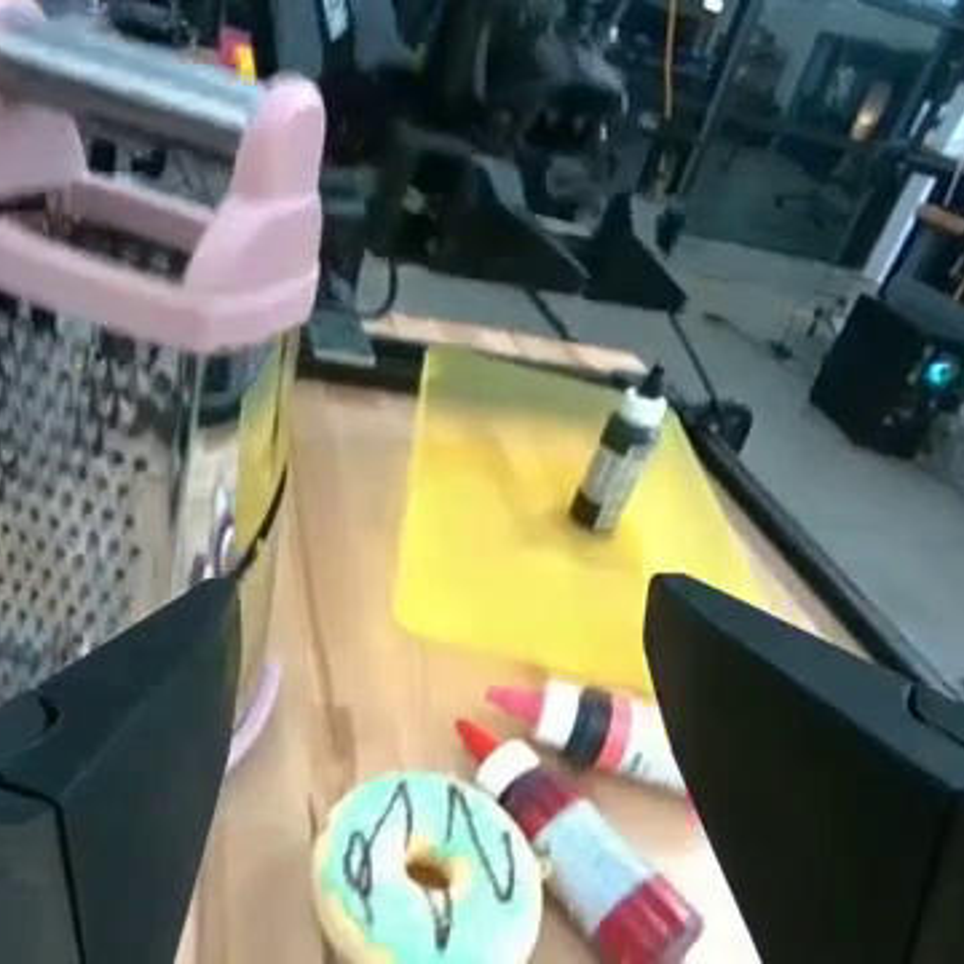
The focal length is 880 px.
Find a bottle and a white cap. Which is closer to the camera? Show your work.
Bottle: at (633, 427), depth ≈ 55.4 cm
White cap: at (512, 759), depth ≈ 35.6 cm
Compare the depths: 35.6 < 55.4
Closer to the camera: white cap
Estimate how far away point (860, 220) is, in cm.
499.5
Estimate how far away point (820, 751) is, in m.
0.072
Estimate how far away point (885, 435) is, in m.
3.354
